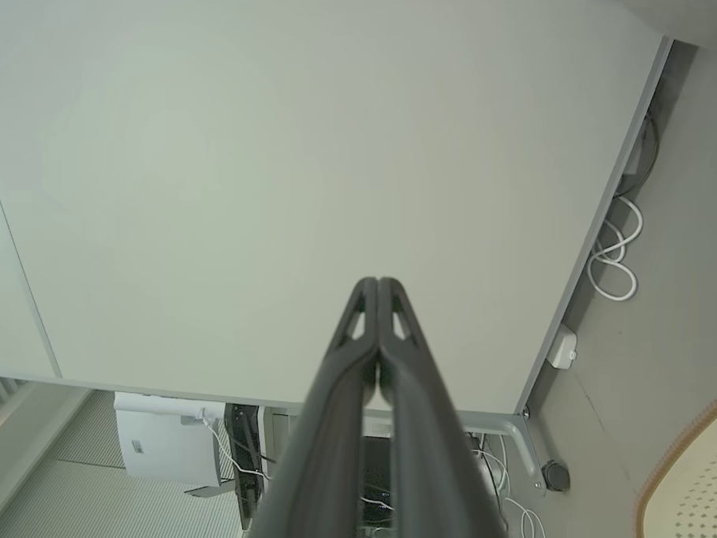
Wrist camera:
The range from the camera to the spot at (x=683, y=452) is 15.3 in.
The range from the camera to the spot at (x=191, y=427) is 46.2 in.
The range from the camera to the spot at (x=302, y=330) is 35.0 in.
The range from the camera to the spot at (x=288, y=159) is 27.5 in.
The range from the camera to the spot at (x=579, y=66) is 23.6 in.
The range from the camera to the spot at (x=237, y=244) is 30.9 in.
